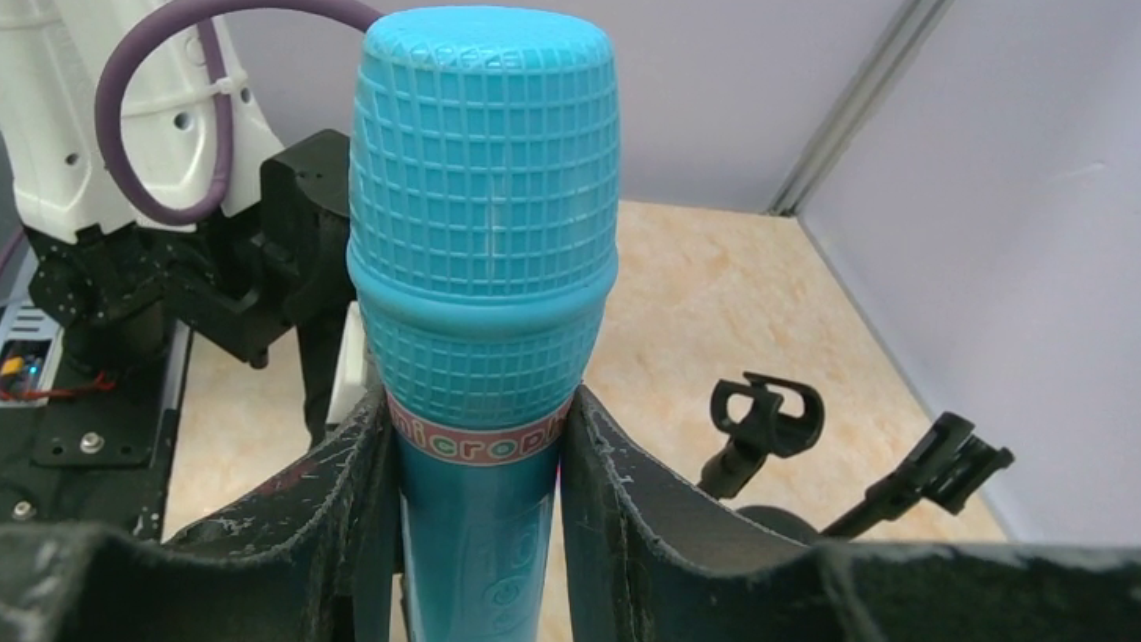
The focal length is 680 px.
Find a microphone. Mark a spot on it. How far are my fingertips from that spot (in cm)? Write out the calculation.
Where the fingertips would meet: at (487, 402), depth ≈ 14.9 cm
Microphone: at (484, 159), depth ≈ 8.8 cm
Ahead = object depth − fingertip depth = 8.8 − 14.9 = -6.1 cm
Right of the fingertips ≈ 0.1 cm
Down from the fingertips ≈ -4.0 cm
Total distance = √(ahead² + right² + down²) = √((-6.1)² + 0.1² + (-4.0)²) = 7.3 cm
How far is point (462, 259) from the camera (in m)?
0.10
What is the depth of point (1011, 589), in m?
0.03
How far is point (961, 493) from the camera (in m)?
0.37
